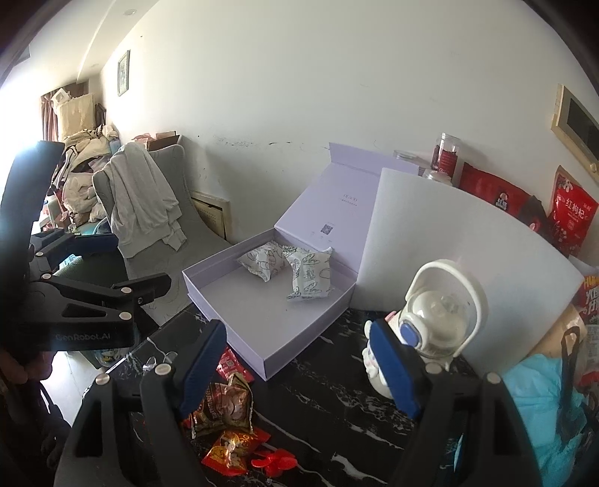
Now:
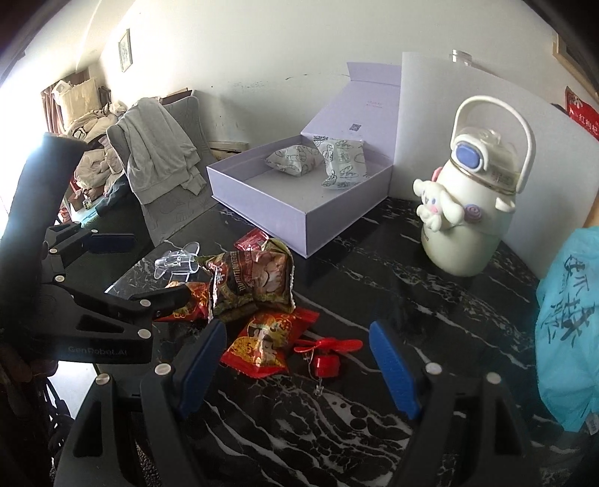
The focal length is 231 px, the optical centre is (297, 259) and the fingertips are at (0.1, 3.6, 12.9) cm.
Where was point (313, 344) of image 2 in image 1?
[264, 457]
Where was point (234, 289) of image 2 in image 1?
[209, 416]
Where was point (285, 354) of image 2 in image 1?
[246, 459]
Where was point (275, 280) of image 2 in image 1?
[239, 411]
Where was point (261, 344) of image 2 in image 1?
[230, 455]
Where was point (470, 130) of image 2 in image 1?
[422, 297]
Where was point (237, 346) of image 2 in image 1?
[213, 453]
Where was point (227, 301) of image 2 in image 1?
[205, 423]
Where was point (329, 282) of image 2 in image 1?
[282, 404]
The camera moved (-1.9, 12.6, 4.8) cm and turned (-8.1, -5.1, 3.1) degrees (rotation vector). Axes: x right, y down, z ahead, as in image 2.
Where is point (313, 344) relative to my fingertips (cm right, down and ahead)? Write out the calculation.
Match in image 1: (264, 457)
Lens distortion: too large to triangulate
Depth: about 16.4 cm
Right of the camera: about 1.2 cm
Down from the camera: about 6.3 cm
Offset = (right, down, depth) - fingertips = (1.2, 6.3, 16.4) - (0.1, 3.6, 12.9) = (1.1, 2.7, 3.5) cm
Is that point where the fingertips would close? no
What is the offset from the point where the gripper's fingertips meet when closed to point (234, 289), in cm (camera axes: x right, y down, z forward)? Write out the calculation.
Match in image 1: (209, 416)
Lens distortion: too large to triangulate
Depth: about 18.6 cm
Right of the camera = (x - centre x) * depth / focal length = (234 - 297) * 18.6 / 231 = -5.1 cm
Down from the camera = (y - centre y) * depth / focal length = (289 - 259) * 18.6 / 231 = 2.4 cm
Offset = (right, down, depth) - fingertips = (-5.1, 2.4, 18.6) - (0.1, 3.6, 12.9) = (-5.2, -1.2, 5.7) cm
Is that point where the fingertips would close? no
